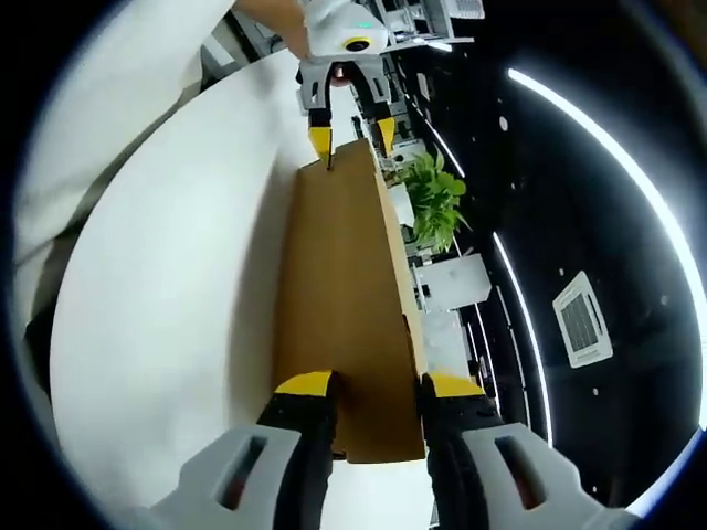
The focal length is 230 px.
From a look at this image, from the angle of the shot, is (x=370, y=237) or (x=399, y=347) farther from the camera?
(x=370, y=237)

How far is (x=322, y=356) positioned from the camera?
136 millimetres

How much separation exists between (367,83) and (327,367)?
29.6cm

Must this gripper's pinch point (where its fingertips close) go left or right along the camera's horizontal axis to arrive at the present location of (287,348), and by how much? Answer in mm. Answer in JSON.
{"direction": "left", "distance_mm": 70}

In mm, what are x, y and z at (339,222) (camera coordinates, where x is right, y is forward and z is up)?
(-25, 185, 38)

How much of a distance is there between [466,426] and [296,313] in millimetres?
133

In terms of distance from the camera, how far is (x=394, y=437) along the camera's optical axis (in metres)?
0.097

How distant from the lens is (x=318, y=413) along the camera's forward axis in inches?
2.87

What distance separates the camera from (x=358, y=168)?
8.36 inches

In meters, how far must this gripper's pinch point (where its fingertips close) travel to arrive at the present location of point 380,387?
0.017

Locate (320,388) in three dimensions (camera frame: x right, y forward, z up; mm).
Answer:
(-22, 92, -53)

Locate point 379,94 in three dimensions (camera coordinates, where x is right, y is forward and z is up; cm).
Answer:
(1.1, 21.9, 20.9)

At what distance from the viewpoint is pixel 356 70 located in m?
0.205

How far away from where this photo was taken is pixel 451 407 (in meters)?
0.075

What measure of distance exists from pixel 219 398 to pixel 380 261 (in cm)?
15.2

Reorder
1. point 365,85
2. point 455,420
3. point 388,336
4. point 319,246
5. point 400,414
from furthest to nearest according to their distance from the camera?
point 365,85 > point 319,246 > point 388,336 > point 400,414 > point 455,420

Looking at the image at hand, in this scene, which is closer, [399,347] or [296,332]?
[399,347]

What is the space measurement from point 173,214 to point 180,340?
3.52 inches

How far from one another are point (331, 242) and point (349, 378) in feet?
0.332

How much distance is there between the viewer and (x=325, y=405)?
7.9 centimetres

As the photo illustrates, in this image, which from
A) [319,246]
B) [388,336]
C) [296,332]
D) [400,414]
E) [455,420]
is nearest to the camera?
[455,420]

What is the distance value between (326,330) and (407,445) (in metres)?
0.086

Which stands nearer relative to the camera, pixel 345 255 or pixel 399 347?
pixel 399 347

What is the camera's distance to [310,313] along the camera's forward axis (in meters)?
0.155

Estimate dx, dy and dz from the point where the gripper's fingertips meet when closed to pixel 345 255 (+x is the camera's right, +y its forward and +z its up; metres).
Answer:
(-0.029, 0.038, 0.065)

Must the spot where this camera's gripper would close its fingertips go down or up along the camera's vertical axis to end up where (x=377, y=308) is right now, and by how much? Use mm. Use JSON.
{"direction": "up", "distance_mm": 32}

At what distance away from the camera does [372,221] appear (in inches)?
6.73
